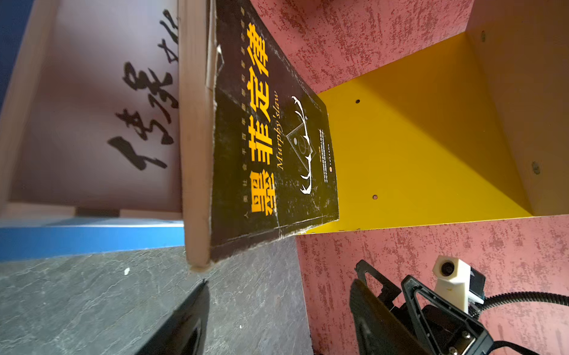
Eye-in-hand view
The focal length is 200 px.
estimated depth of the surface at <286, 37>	35 cm
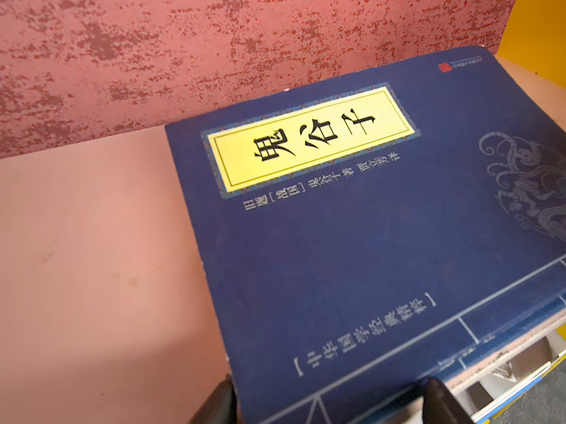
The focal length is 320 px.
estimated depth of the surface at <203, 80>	30 cm
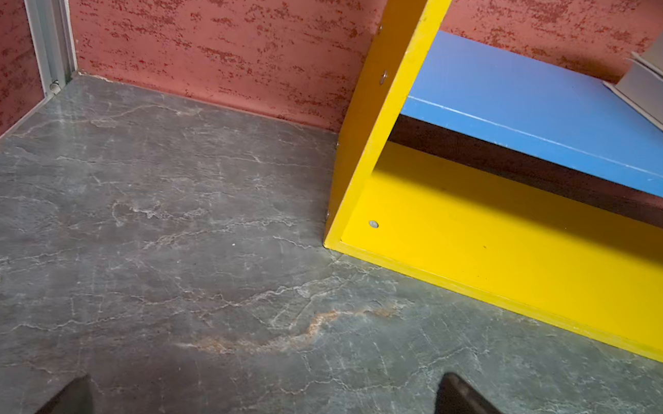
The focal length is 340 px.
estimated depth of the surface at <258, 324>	25 cm
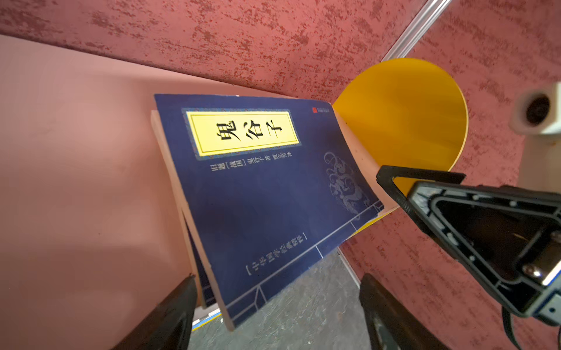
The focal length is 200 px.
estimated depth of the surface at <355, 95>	34 cm
